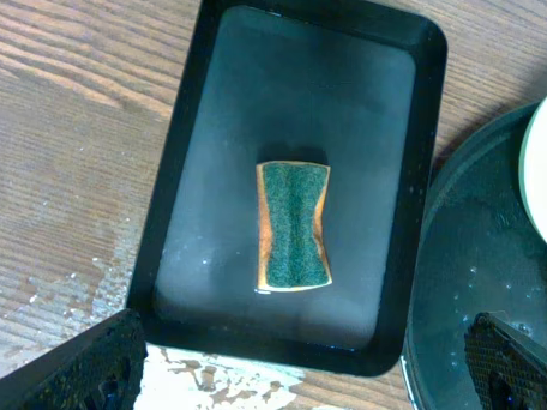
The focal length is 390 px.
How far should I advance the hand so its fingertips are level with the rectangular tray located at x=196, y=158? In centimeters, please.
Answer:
~20.9 centimeters
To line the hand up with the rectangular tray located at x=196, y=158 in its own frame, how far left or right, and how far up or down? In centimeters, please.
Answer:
left 8.3 centimeters / down 3.4 centimeters
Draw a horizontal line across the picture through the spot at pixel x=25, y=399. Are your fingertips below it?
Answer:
no
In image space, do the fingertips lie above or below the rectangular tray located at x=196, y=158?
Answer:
below
